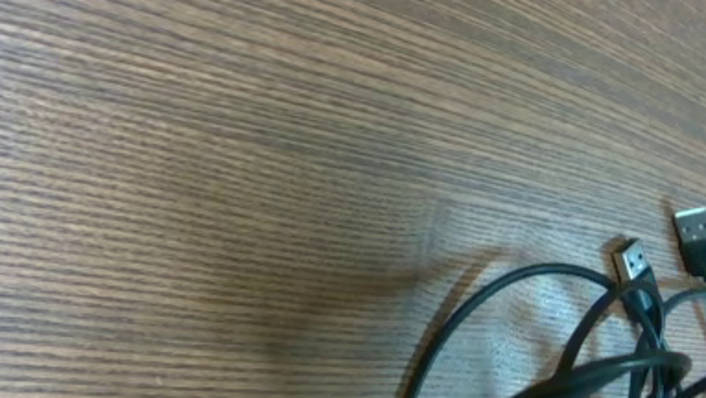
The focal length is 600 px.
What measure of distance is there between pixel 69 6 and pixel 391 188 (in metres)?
0.087

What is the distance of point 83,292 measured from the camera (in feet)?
0.447

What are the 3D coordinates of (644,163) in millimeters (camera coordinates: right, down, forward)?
(109, -14, 216)

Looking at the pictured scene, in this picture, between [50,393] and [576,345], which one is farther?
[576,345]

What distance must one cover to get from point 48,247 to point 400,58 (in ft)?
0.326

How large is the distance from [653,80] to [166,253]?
181 mm

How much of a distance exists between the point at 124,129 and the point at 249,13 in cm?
4.1

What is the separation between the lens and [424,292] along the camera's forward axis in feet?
0.573

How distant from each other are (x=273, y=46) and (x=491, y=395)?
0.407ft

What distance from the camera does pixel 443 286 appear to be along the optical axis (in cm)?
17.8

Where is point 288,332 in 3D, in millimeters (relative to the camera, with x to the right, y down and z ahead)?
(-17, 35, 157)

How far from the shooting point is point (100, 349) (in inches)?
5.42

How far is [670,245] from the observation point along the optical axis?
22.4 centimetres

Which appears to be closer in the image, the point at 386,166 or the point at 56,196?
the point at 56,196

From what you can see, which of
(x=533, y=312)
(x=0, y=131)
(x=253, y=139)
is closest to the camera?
(x=0, y=131)

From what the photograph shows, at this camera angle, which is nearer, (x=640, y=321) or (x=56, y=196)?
(x=56, y=196)

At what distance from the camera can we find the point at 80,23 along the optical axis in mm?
135

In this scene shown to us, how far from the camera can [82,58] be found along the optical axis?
13.6 centimetres

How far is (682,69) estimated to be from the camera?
0.736 feet

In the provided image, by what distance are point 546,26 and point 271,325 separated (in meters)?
0.127

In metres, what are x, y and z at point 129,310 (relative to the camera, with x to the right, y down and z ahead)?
(-0.050, 0.026, 0.140)

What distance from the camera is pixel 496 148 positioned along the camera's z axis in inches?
7.29

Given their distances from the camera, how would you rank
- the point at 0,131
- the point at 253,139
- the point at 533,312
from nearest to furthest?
1. the point at 0,131
2. the point at 253,139
3. the point at 533,312
